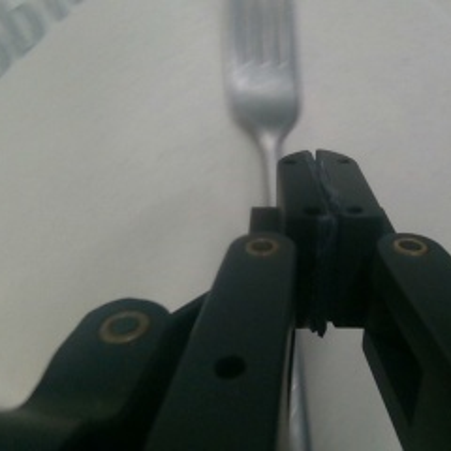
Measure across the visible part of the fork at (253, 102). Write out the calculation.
True span ≈ 2.2 cm
Opposite edges: (230, 102), (297, 102)
Span in the image = 297 - 230 = 67 px
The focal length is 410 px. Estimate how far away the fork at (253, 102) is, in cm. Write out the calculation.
Depth = focal length × true span / span in the image = 410 × 2.2 / 67 = 13.5 cm
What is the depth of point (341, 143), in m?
0.136
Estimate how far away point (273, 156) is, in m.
0.133
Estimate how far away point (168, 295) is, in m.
0.121
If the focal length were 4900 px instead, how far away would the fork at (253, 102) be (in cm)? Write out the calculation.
Depth = focal length × true span / span in the image = 4900 × 2.2 / 67 = 160.9 cm
